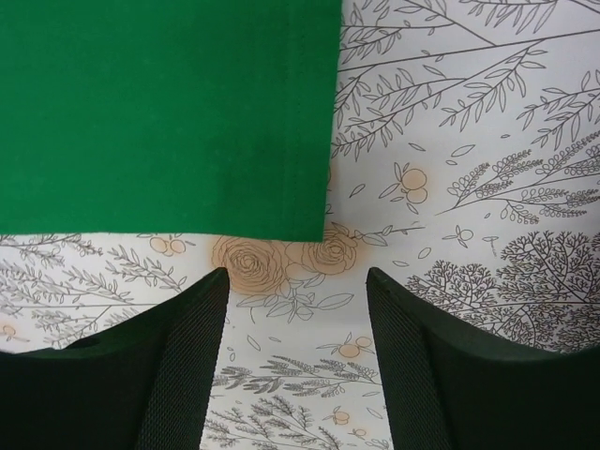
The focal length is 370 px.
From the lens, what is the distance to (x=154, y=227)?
0.601 feet

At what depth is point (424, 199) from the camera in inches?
6.30

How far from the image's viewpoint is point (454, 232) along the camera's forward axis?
0.545 feet

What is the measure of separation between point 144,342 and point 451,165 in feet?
0.429

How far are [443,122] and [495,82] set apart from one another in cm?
2.2

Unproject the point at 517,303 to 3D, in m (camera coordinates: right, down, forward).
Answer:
(0.107, 0.036, 0.180)

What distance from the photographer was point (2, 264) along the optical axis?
211 mm

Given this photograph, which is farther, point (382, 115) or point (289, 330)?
point (289, 330)

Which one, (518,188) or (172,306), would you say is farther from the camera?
(518,188)

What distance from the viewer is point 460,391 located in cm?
6.4

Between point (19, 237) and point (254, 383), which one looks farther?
point (254, 383)

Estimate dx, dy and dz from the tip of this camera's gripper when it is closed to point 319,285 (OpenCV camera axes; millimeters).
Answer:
(11, 10, 40)

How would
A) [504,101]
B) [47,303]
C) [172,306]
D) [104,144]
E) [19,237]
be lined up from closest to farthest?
[172,306], [504,101], [104,144], [19,237], [47,303]

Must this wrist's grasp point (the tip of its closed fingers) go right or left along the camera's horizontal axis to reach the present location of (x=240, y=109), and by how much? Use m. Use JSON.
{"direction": "left", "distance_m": 0.023}

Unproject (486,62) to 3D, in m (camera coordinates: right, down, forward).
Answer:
(0.067, -0.060, 0.132)

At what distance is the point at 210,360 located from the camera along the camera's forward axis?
123 millimetres

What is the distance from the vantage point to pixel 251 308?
20.3cm

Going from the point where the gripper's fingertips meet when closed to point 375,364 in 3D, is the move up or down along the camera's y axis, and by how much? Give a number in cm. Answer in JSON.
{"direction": "down", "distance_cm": 5.9}

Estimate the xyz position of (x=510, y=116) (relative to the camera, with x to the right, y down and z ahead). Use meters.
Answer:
(0.080, -0.043, 0.140)

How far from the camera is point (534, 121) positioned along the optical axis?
0.139 metres

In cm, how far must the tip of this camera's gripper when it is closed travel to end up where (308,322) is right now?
6.3

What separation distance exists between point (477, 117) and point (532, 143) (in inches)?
0.97

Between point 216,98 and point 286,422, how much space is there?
21.1 centimetres

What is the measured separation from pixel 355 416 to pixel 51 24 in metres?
0.260

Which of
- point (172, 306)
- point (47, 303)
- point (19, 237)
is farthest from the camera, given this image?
point (47, 303)

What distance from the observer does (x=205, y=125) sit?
0.506 feet

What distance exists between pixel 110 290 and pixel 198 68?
0.449 feet
